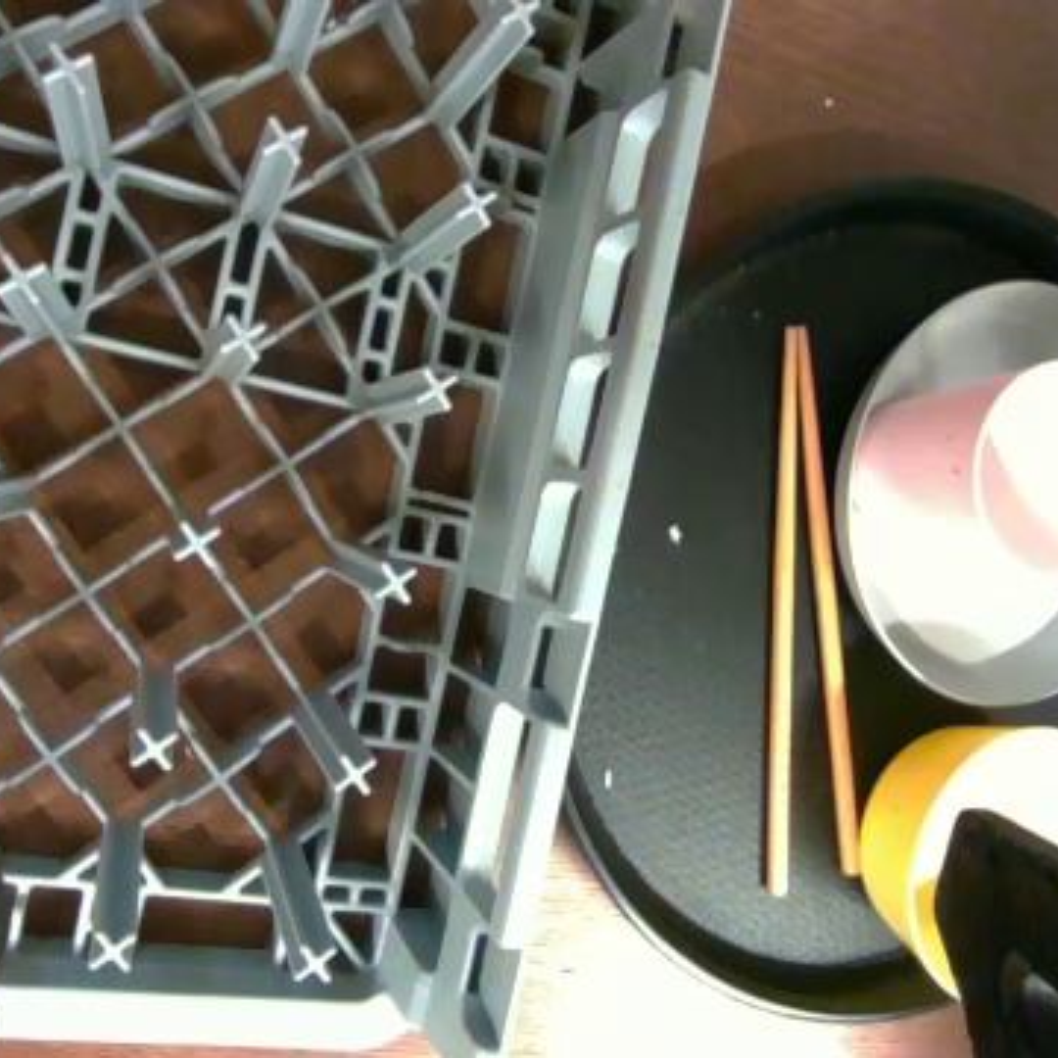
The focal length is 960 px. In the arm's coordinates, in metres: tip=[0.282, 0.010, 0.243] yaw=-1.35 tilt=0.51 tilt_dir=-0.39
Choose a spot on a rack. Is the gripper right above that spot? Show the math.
Rack: at (124, 439)
Going straight down, the gripper lands at: (254, 597)
Offset right in the image ~ -0.042 m
Offset up in the image ~ 0.054 m
Image right, in the arm's axes = (cos(yaw), sin(yaw)) = (cos(-1.35), sin(-1.35)) = (0.219, -0.976)
Image up, in the arm's axes = (-sin(yaw), cos(yaw)) = (0.976, 0.219)
Move = offset right * image right + offset up * image up = -0.042 * (0.219, -0.976) + 0.054 * (0.976, 0.219) = (0.044, 0.053) m
Target = tip + move = (0.282, 0.010) + (0.044, 0.053) = (0.326, 0.063) m
Distance to move = sqrt(0.044**2 + 0.053**2) = 0.069 m
Lined up (within 0.02 m)? 0.069 >= 0.02, so no
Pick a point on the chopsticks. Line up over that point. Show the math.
Chopsticks: at (783, 589)
Going straight down, the gripper lands at: (254, 597)
Offset right in the image ~ 0.217 m
Offset up in the image ~ -0.002 m
Image right, in the arm's axes = (cos(yaw), sin(yaw)) = (cos(-1.35), sin(-1.35)) = (0.219, -0.976)
Image up, in the arm's axes = (-sin(yaw), cos(yaw)) = (0.976, 0.219)
Move = offset right * image right + offset up * image up = 0.217 * (0.219, -0.976) + (-0.002) * (0.976, 0.219) = (0.046, -0.212) m
Target = tip + move = (0.282, 0.010) + (0.046, -0.212) = (0.328, -0.202) m
Distance to move = sqrt(0.046**2 + (-0.212)**2) = 0.217 m
Lined up before the move (within 0.02 m)? 0.217 >= 0.02, so no
